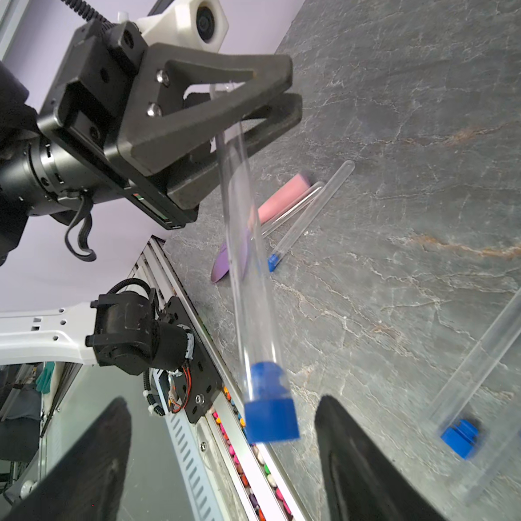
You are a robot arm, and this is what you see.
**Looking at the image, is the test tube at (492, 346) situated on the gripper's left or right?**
right

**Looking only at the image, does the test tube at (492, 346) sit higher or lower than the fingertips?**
higher

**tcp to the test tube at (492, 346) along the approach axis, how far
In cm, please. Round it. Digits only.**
10

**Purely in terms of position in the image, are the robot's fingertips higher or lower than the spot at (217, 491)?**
higher

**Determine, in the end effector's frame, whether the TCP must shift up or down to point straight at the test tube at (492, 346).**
down

